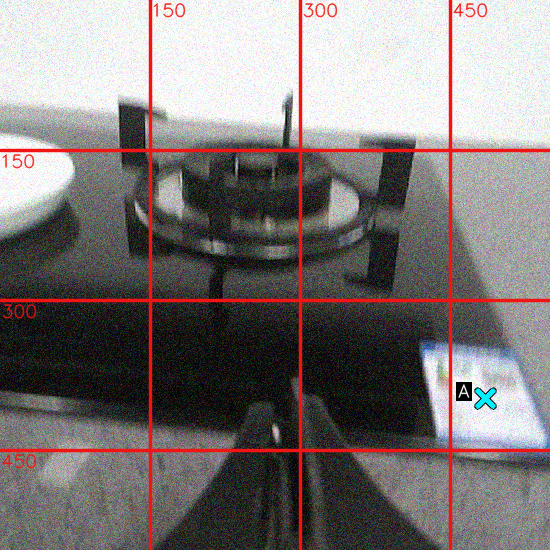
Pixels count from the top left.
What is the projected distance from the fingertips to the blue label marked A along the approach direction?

13.0cm

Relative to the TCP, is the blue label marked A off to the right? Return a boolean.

true

